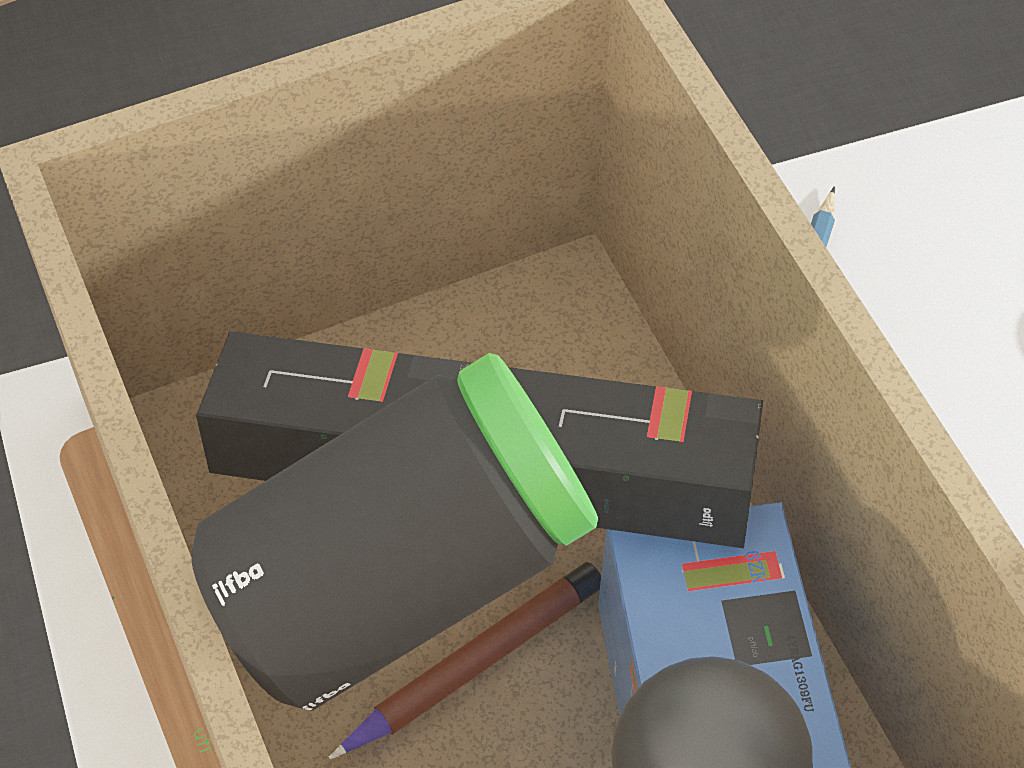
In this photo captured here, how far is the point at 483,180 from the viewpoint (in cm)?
80.6

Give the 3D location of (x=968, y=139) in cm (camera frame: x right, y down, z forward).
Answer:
(22.4, -12.0, 91.2)

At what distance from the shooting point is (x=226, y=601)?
1.890 feet

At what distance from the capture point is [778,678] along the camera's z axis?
2.222 feet

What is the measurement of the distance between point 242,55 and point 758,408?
1321 mm

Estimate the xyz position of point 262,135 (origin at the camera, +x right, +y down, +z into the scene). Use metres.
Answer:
(-0.097, -0.096, 0.723)

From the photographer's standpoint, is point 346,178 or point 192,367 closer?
point 346,178

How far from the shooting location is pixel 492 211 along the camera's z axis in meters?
0.828

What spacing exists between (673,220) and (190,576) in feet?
0.900

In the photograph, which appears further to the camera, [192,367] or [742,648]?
[192,367]

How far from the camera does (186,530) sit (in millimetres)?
791

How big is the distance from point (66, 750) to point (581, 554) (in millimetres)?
860

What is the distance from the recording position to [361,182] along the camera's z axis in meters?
0.772

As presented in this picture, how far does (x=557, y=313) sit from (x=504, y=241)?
41 mm

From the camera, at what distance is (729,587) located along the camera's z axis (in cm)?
69.7

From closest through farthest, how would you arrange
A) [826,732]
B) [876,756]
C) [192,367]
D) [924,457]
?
[924,457], [826,732], [876,756], [192,367]

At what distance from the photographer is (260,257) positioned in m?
0.784
